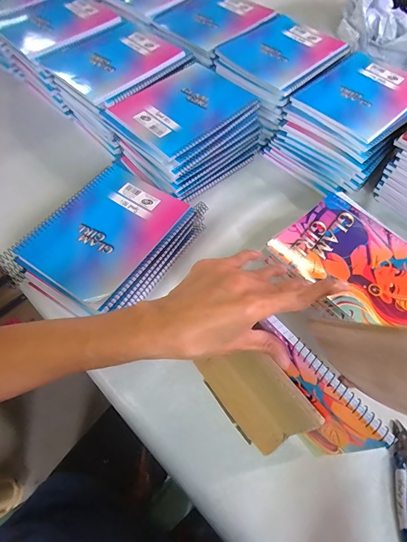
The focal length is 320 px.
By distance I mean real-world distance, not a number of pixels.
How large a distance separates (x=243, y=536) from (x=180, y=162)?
46.1 centimetres

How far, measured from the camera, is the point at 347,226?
0.452 metres

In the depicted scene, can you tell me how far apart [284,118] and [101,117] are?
0.304m

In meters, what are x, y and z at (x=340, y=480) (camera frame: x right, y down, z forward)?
(0.153, 0.233, 0.355)

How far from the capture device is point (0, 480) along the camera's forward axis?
941 millimetres

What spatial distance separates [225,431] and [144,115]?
46.0cm

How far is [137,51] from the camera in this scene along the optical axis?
57.0 cm

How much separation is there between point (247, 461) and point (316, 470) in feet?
0.255

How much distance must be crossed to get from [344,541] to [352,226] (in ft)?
1.213

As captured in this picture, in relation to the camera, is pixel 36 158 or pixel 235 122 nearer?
pixel 235 122

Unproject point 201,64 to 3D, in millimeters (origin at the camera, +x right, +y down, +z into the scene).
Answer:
(-3, -376, 582)

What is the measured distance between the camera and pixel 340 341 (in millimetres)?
224

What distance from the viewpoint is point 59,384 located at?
122.2 centimetres

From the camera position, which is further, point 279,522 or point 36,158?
point 36,158

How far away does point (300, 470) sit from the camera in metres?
0.358

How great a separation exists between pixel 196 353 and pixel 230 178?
0.404 metres

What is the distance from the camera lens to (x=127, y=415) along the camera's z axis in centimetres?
38.5

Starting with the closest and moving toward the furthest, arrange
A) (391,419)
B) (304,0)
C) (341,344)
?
1. (341,344)
2. (391,419)
3. (304,0)

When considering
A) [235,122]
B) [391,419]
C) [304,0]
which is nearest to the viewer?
[391,419]

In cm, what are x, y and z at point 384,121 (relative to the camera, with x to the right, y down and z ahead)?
(28.2, -23.2, 49.8)

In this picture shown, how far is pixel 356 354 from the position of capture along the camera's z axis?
219 millimetres

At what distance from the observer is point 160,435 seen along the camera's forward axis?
0.372 metres

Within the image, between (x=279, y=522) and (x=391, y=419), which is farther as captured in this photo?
(x=391, y=419)
